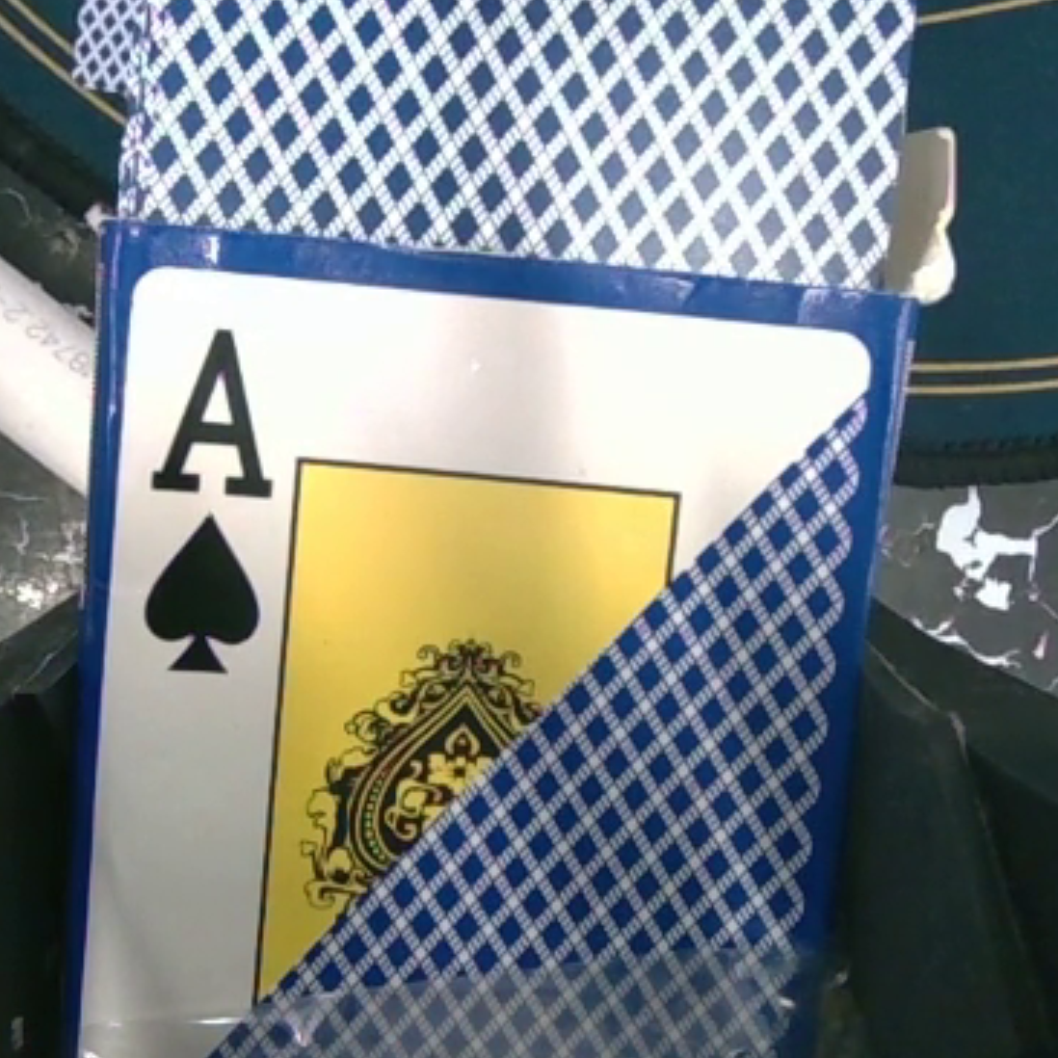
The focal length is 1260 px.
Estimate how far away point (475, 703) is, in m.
0.103
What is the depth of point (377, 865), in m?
0.103
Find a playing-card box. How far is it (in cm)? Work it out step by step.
Position in the image: (487, 481)
Edges: (87, 650), (847, 715)
Size in pixels = √((847 − 87)² + (715 − 650)²) = 763 px
Actual size ≈ 6.2 cm
Distance from the camera = focal length × actual size / size in pixels = 1260 × 6.2 / 763 = 10.2 cm
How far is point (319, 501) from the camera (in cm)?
10.1
